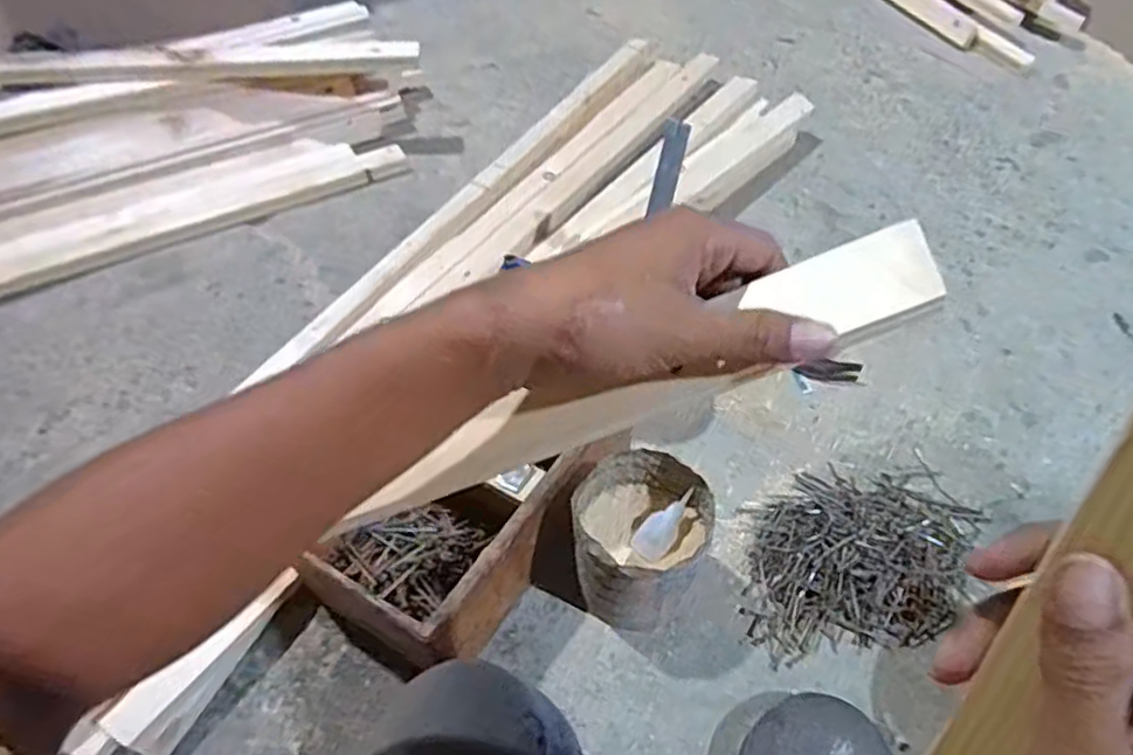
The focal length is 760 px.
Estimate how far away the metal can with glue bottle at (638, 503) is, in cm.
72.0
